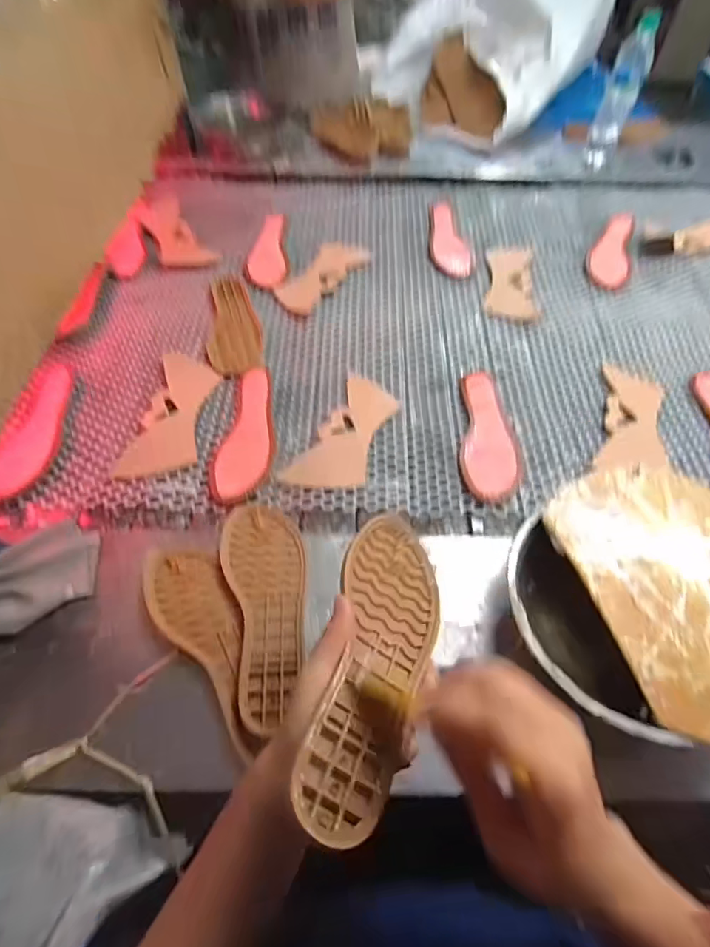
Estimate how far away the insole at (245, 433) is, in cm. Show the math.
Opposite edges: (266, 369), (219, 504)
True size ≈ 19.0 cm
Apparent size = √((266 − 219)² + (504 − 369)²) = 143 px
Focal length ≈ 480 px
Distance from the camera = focal length × true size / apparent size = 480 × 19.0 / 143 = 63.8 cm
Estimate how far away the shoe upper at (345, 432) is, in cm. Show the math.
Opposite edges: (378, 384), (299, 488)
True size ≈ 17.4 cm
Apparent size = √((378 − 299)² + (488 − 384)²) = 131 px
Distance from the camera = focal length × true size / apparent size = 480 × 17.4 / 131 = 63.8 cm
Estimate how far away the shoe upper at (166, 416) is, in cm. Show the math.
Opposite edges: (186, 354), (127, 480)
True size ≈ 19.1 cm
Apparent size = √((186 − 127)² + (480 − 354)²) = 139 px
Distance from the camera = focal length × true size / apparent size = 480 × 19.1 / 139 = 66.0 cm
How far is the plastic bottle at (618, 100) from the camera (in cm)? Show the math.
Opposite edges: (655, 8), (590, 168)
True size ≈ 34.9 cm
Apparent size = √((655 − 590)² + (168 − 8)²) = 173 px
Distance from the camera = focal length × true size / apparent size = 480 × 34.9 / 173 = 96.8 cm
